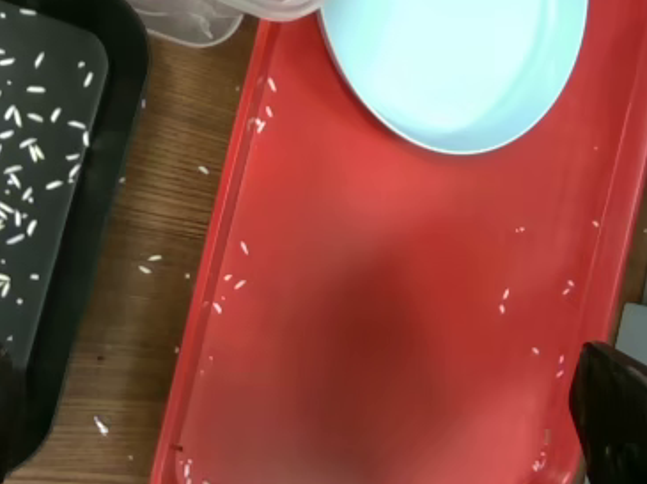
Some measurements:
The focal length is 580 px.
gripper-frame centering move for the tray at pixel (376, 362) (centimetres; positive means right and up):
(+4.6, -17.0)
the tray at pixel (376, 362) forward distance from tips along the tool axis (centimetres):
17.3
